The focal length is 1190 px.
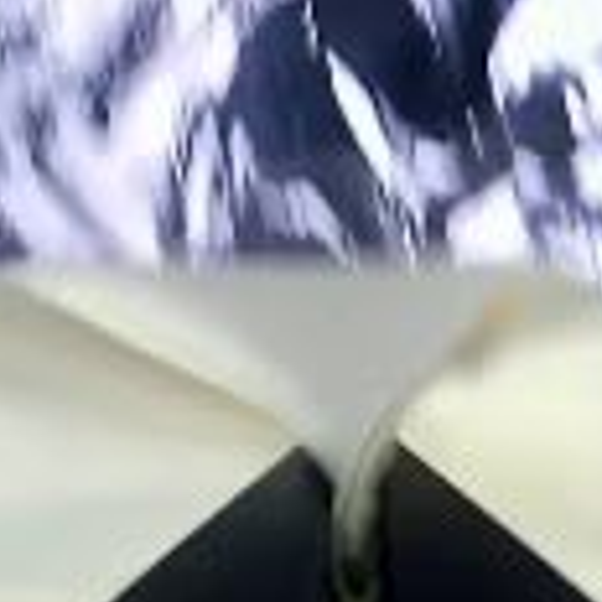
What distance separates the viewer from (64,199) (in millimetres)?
328

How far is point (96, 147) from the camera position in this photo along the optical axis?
321 mm

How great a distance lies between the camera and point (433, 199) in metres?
0.292

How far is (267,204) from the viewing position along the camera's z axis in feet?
1.009

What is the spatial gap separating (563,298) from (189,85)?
4.31 inches

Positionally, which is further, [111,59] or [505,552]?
[111,59]

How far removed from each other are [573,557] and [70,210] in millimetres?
162

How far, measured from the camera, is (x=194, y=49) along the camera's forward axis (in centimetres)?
30.5

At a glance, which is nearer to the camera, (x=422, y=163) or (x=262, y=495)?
(x=262, y=495)

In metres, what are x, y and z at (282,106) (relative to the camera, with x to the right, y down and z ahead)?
(-0.005, -0.049, 0.300)

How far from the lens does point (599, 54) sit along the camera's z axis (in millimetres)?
271

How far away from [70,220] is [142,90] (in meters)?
0.043

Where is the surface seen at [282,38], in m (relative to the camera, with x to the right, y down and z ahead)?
(-0.004, -0.065, 0.296)

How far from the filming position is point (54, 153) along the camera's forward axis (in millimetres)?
325

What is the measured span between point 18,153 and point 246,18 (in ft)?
0.254

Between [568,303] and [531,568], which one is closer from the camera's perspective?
[531,568]

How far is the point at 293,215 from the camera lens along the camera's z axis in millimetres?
306

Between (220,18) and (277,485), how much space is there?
0.186 m

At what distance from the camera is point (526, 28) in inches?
10.85

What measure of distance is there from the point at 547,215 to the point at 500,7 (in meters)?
0.050

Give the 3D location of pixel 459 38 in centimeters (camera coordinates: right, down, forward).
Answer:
(3.8, -6.2, 28.2)
